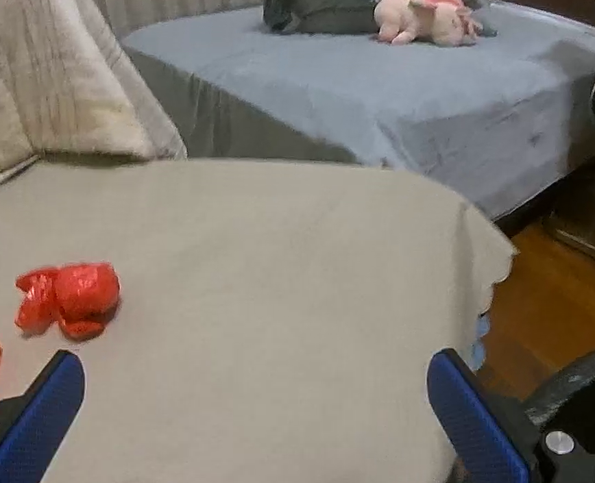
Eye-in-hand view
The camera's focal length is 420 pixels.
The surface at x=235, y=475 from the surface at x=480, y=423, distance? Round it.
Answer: Best guess: 15 cm.
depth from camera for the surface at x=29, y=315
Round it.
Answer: It's 25 cm away.
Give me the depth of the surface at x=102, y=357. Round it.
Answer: Approximately 25 cm.
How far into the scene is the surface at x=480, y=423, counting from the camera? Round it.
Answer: Estimated at 8 cm.
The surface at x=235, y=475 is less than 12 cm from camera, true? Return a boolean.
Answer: false
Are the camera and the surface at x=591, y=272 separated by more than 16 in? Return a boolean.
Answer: true
